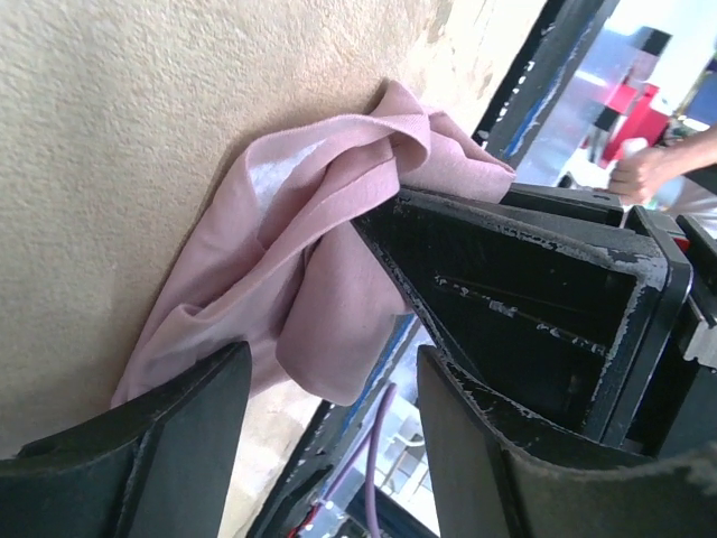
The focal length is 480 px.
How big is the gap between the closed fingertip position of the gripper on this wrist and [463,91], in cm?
12.2

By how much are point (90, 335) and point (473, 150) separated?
111mm

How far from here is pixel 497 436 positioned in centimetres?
7.7

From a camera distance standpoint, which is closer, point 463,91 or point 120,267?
point 120,267

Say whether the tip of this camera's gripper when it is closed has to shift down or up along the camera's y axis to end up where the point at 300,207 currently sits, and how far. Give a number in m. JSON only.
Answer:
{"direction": "up", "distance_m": 0.041}

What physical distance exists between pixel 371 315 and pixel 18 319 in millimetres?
93

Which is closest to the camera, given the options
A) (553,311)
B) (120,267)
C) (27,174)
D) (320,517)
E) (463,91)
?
(27,174)

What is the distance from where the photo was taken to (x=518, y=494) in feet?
0.194

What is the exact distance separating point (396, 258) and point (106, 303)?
78mm

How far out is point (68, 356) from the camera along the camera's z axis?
9.3 centimetres

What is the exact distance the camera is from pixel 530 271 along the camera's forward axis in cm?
12.2

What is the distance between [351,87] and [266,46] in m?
0.037

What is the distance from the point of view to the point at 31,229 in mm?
71

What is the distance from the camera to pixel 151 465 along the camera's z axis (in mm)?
77

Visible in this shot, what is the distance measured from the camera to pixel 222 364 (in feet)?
0.396

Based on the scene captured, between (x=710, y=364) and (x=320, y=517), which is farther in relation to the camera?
(x=320, y=517)

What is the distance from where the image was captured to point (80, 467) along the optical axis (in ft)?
0.191

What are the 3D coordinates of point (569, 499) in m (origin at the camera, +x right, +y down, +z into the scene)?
(0.020, 0.022, 0.046)

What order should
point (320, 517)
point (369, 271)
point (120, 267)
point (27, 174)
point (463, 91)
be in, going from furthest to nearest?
point (320, 517) → point (463, 91) → point (369, 271) → point (120, 267) → point (27, 174)

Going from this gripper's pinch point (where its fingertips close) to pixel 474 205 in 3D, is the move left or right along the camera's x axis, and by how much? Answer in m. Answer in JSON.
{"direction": "right", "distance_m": 0.041}

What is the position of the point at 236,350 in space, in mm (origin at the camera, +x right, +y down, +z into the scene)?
(-34, 22, 133)

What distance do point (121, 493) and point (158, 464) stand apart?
0.040ft

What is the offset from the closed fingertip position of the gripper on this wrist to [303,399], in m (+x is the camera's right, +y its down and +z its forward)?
(-0.021, 0.045, 0.112)

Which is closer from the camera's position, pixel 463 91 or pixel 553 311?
pixel 553 311

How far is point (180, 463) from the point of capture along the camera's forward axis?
91 mm

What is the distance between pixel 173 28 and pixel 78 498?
0.217ft

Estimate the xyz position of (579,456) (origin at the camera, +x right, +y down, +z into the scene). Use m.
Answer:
(0.030, 0.026, 0.066)
